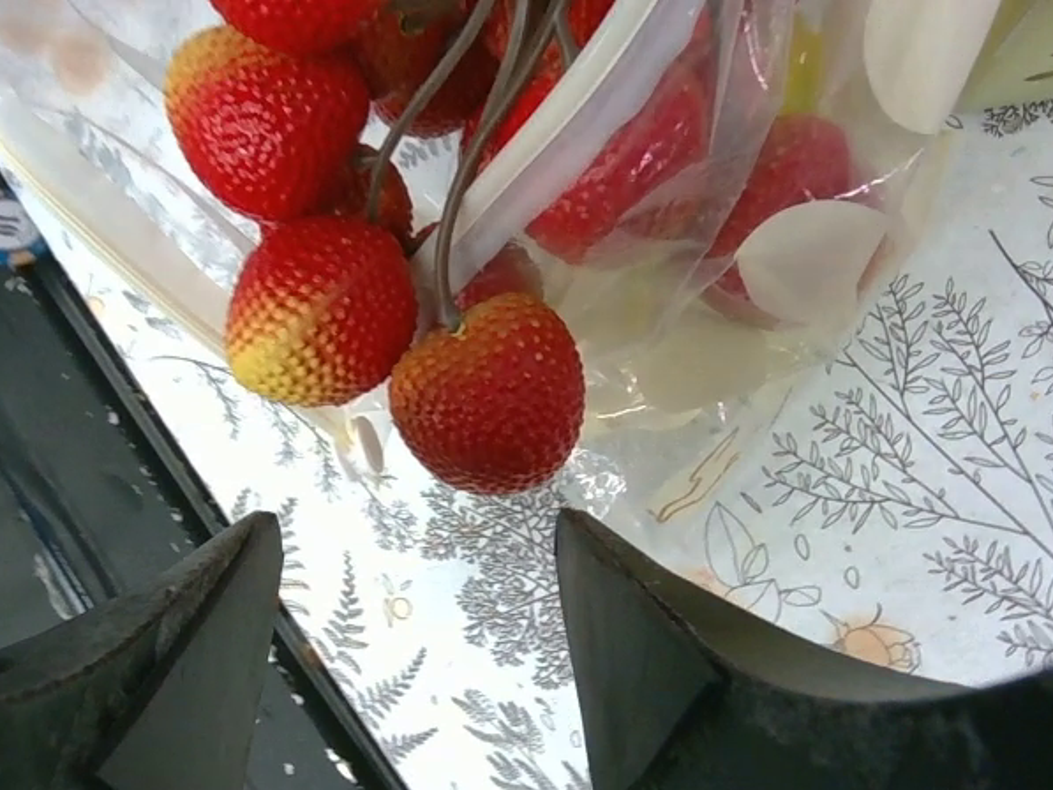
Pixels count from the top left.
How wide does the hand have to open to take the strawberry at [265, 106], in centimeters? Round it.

about 4 cm

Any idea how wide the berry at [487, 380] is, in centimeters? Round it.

about 4 cm

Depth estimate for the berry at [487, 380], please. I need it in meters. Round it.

about 0.14 m

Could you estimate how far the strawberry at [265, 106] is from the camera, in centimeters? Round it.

about 13 cm

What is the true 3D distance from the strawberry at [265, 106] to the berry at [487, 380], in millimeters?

about 62 mm

